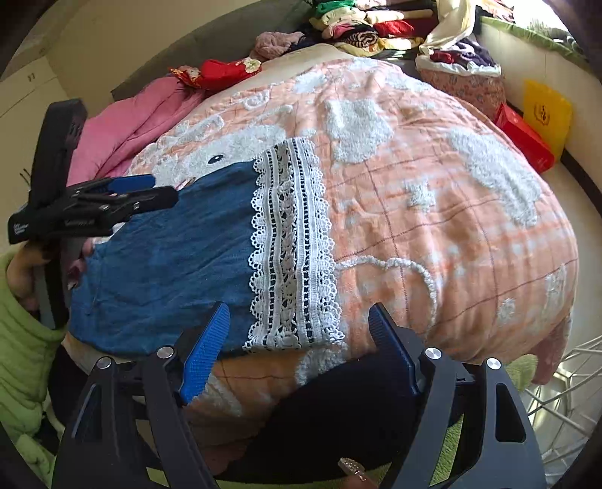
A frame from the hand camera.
(1) From where this photo was taken, how far away is the peach bedspread at (432,187)? Use a full sentence.
Solution: The camera is separated from the peach bedspread at (432,187) by 173 millimeters.
(2) From where this photo was taken, how far away is the point at (471,360)? Use a full sentence.
Solution: The camera is separated from the point at (471,360) by 122 millimeters.
(3) From where this photo was taken, how far away is the pink blanket at (124,127)? Use a full sentence.
Solution: The camera is separated from the pink blanket at (124,127) by 584 millimeters.
(4) From where this photo was taken, how far away is the point at (216,275)? Use a full sentence.
Solution: The camera is separated from the point at (216,275) by 189 millimeters.
(5) From where this photo was taken, how far away is the point at (228,219)? Use a full sentence.
Solution: The camera is separated from the point at (228,219) by 217 millimeters.
(6) From where this photo was taken, how far away is the point at (409,199)? Use a full sentence.
Solution: The camera is separated from the point at (409,199) by 175 millimeters.
